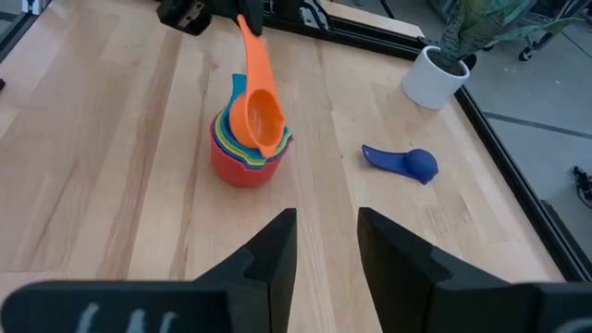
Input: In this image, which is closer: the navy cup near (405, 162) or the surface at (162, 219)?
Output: The surface at (162, 219) is closest.
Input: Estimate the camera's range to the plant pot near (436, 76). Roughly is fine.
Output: Depth: 51 centimeters.
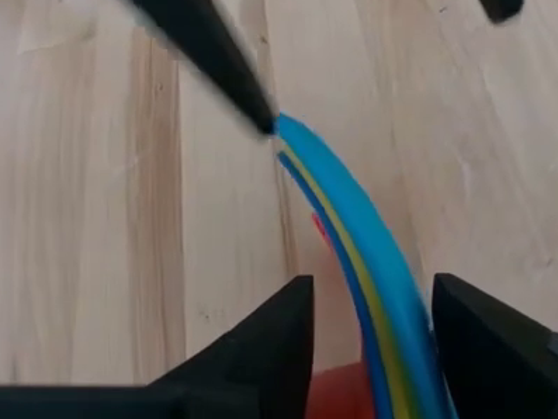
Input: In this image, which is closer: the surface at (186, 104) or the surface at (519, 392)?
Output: The surface at (519, 392) is closest.
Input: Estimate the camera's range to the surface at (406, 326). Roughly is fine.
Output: Depth: 10 centimeters.
